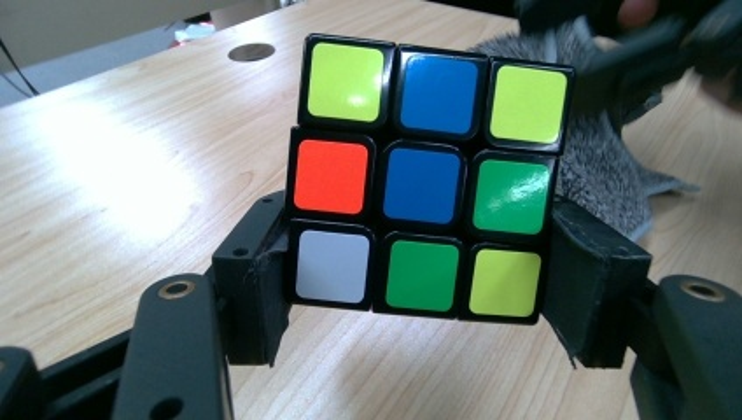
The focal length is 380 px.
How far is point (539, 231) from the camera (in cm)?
8.5
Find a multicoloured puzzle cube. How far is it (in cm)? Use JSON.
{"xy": [429, 133], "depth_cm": 8.4}
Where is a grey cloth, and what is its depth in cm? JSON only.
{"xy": [604, 179], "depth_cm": 21.7}
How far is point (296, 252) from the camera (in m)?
0.087
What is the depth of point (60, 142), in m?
0.284
